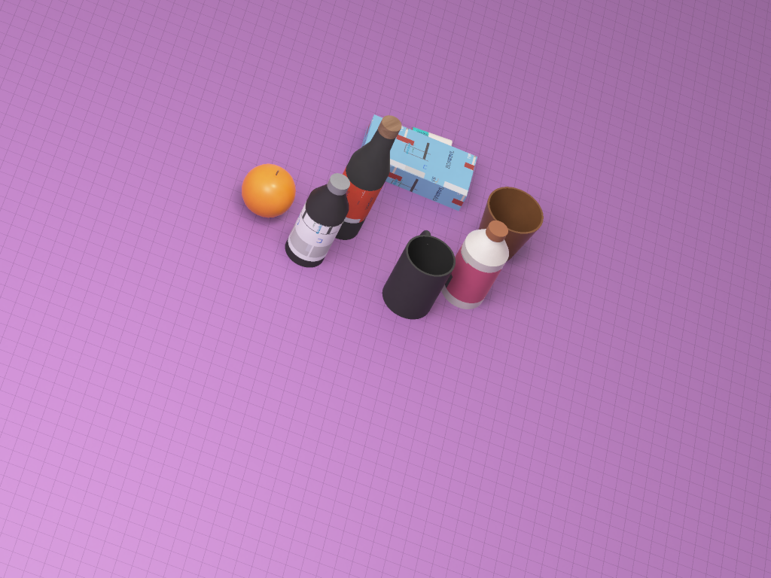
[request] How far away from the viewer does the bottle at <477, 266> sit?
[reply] 3.99 m
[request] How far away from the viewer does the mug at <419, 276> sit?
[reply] 3.95 m
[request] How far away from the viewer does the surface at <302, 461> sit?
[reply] 3.79 m
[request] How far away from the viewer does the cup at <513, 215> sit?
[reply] 4.16 m
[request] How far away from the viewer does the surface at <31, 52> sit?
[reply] 4.09 m
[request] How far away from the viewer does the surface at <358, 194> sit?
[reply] 3.99 m
